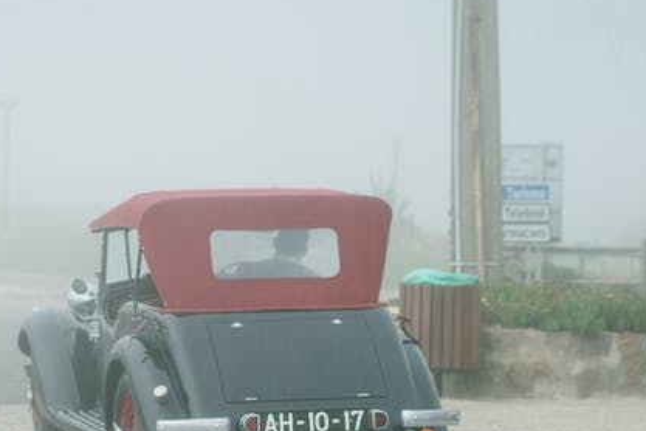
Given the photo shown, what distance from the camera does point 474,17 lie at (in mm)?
15962

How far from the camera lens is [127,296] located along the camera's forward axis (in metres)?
9.45

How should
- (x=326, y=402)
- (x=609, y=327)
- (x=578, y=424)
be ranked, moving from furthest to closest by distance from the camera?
1. (x=609, y=327)
2. (x=578, y=424)
3. (x=326, y=402)

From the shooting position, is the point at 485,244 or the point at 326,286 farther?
the point at 485,244

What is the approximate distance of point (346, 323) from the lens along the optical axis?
877 centimetres

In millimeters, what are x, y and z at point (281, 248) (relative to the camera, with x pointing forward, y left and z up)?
(8989, 241, -192)

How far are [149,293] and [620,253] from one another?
13759 millimetres

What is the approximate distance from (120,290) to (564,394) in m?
6.11

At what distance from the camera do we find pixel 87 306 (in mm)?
10217

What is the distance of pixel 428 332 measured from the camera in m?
14.0

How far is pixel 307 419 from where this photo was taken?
319 inches

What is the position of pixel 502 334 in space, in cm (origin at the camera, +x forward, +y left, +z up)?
(1436, -163, -108)

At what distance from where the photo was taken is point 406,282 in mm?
14419

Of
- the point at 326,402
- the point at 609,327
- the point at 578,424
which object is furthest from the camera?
the point at 609,327

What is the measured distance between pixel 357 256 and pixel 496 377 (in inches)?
222

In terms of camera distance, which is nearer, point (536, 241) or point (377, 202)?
point (377, 202)

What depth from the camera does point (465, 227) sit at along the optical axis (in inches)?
633

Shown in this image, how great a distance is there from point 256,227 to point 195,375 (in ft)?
3.81

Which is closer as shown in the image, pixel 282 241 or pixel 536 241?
pixel 282 241

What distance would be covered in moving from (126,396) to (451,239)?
8254 millimetres

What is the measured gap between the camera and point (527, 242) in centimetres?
1701

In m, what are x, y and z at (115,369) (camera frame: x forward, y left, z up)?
(8.81, 1.18, -0.88)

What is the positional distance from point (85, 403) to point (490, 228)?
7.04 meters
